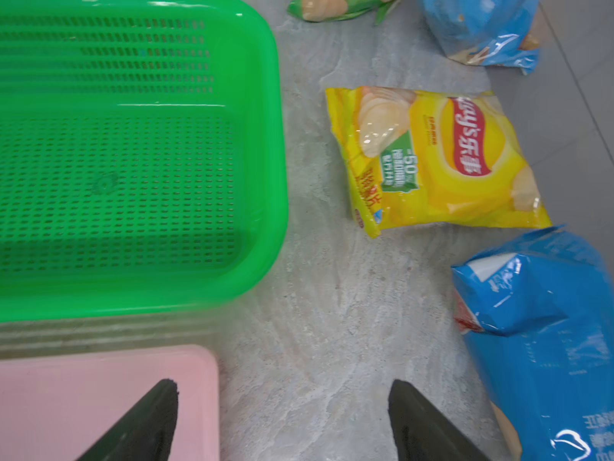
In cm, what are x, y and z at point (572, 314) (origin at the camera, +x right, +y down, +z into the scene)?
(19.5, 5.8, 20.8)

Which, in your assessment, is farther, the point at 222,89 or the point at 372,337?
the point at 222,89

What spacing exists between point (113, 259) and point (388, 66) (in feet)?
1.366

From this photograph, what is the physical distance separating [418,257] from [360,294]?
0.079 m

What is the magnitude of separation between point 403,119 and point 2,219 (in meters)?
0.430

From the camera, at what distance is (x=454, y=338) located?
281 millimetres

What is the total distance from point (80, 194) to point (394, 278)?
1.183 ft

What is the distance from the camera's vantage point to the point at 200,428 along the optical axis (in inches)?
8.66

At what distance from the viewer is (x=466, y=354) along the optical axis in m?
0.278

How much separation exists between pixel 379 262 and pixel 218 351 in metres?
0.191

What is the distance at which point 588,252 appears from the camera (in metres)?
0.249

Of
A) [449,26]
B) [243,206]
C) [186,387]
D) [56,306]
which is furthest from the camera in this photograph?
[449,26]

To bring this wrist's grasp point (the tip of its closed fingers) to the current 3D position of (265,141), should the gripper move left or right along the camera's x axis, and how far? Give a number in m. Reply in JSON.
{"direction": "left", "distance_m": 0.026}

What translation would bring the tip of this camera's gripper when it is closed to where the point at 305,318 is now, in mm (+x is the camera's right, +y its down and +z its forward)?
(5, 30, 172)

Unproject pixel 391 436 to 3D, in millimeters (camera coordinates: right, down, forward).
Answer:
(79, 181, 243)

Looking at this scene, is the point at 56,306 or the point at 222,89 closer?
the point at 56,306

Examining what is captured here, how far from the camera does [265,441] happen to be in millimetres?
225

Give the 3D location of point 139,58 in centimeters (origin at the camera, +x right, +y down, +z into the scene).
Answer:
(-18.1, -17.1, 27.0)

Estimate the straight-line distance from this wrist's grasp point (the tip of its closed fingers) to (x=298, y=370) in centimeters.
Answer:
17.1

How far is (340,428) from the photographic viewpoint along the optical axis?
238 millimetres

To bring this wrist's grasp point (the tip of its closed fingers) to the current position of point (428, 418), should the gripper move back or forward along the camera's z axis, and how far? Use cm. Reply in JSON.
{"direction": "back", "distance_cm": 1.8}

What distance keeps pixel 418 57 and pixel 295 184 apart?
0.260m

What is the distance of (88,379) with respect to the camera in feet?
0.714

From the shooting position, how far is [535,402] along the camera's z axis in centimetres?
20.7

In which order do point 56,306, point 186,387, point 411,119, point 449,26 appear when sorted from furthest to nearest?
point 449,26, point 411,119, point 186,387, point 56,306

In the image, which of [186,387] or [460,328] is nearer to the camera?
[186,387]

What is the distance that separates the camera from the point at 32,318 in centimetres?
14.7
